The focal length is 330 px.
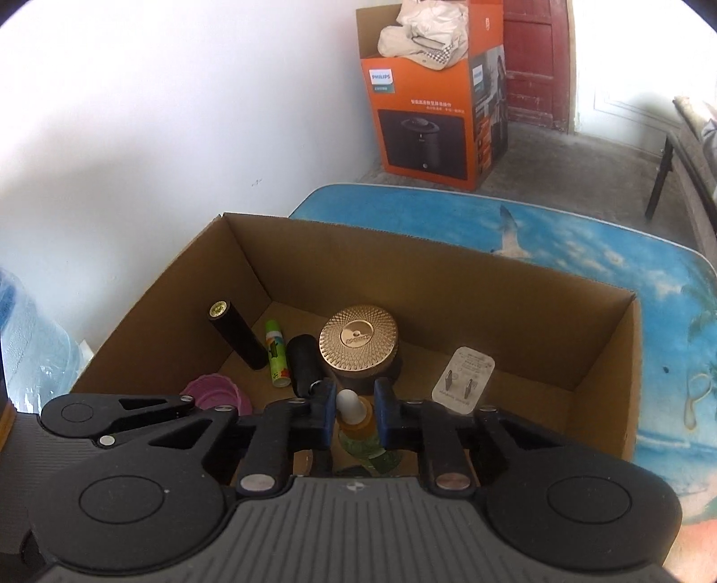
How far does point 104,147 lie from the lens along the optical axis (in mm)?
512

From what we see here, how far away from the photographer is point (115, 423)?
0.115 meters

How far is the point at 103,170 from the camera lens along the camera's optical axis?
1.749 ft

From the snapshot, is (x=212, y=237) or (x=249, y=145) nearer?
(x=212, y=237)

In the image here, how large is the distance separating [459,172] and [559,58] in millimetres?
925

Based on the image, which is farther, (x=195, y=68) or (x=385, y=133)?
(x=385, y=133)

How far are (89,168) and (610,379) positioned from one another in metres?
0.858

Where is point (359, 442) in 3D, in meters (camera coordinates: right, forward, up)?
(0.001, 0.138, -0.060)

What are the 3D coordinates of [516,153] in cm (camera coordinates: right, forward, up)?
(71.6, 125.8, 67.7)

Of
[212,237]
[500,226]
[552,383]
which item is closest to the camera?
[552,383]

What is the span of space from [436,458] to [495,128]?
4.490 feet

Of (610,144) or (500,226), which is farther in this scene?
(610,144)

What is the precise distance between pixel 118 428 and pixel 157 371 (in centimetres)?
12.6

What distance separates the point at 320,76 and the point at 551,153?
3.432ft

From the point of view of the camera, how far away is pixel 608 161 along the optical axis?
1116 millimetres

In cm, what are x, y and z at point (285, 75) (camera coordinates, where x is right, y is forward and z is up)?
(-21.7, 84.4, 71.5)

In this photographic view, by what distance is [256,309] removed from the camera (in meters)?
0.315

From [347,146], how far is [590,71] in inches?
50.28

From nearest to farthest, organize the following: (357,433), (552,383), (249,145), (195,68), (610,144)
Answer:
1. (357,433)
2. (552,383)
3. (195,68)
4. (249,145)
5. (610,144)

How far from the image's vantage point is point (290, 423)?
0.087m

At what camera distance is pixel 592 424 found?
0.454 ft

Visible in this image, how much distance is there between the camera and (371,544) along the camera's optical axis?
0.042m

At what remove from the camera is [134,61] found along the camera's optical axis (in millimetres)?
472
